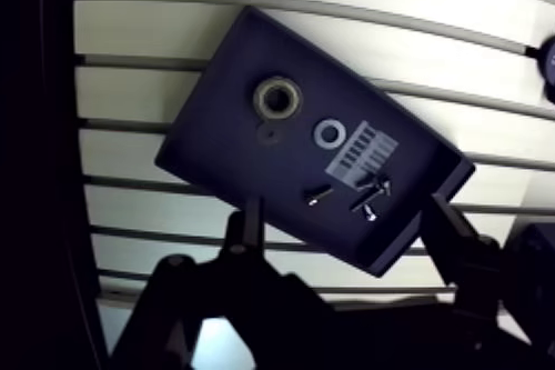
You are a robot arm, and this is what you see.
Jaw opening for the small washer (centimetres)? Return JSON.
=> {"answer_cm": 2.3}
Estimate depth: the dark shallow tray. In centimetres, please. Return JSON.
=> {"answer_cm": 29.5}
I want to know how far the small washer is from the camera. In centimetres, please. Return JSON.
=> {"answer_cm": 31.1}
